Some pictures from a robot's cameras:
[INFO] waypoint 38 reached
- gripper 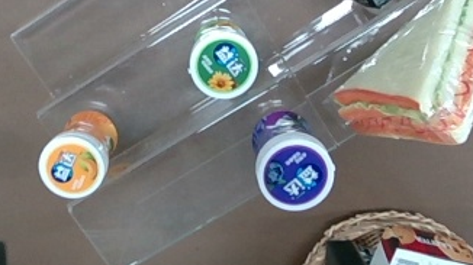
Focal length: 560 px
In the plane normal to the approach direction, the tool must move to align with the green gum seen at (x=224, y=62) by 22mm to the right and 10mm up.
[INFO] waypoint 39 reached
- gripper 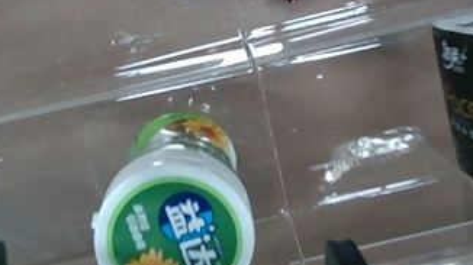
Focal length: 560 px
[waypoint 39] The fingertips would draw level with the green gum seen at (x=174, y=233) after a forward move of 31mm.
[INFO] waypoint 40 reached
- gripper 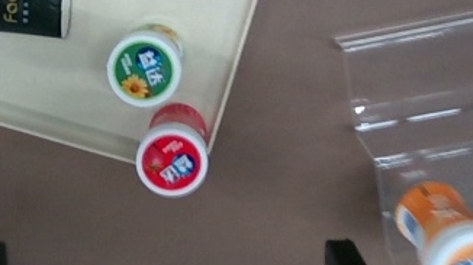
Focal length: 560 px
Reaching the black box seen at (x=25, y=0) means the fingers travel 141mm to the left, 59mm up and 313mm forward.
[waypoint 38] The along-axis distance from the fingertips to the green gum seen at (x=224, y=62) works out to 295mm.
